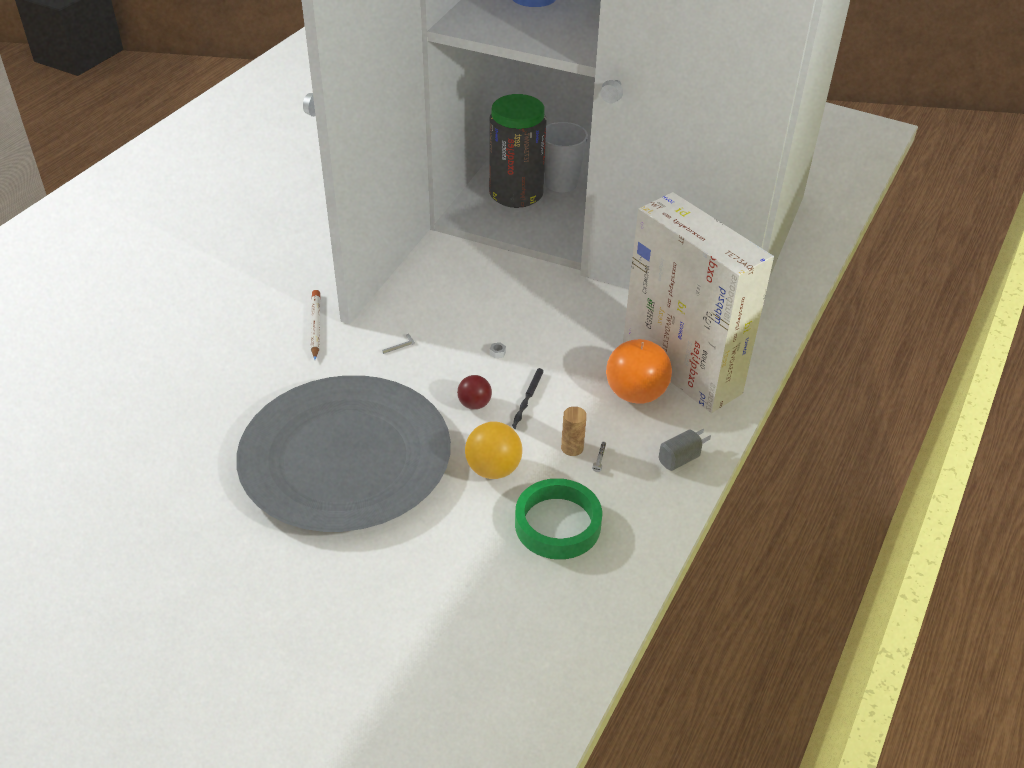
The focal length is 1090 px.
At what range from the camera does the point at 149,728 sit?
3.403ft

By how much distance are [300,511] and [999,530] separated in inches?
71.02

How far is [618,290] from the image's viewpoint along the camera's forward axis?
152.7 cm

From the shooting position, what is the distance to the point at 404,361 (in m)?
1.414

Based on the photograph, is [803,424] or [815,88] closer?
[815,88]

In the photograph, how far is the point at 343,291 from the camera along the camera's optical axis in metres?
1.424

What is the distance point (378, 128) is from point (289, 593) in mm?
589

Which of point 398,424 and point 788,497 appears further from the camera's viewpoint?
point 788,497

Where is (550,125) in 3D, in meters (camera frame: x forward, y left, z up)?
(1.655, -0.058, 0.391)

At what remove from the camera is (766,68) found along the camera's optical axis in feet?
4.066

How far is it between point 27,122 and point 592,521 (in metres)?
3.119

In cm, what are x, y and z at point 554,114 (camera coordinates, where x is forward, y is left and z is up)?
(178.5, -6.9, 44.0)

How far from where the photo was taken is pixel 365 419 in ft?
4.369

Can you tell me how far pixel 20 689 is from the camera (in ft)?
3.494

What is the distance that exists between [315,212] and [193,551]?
2.103ft

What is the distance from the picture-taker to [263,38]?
3889mm

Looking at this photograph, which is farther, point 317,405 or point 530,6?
point 530,6
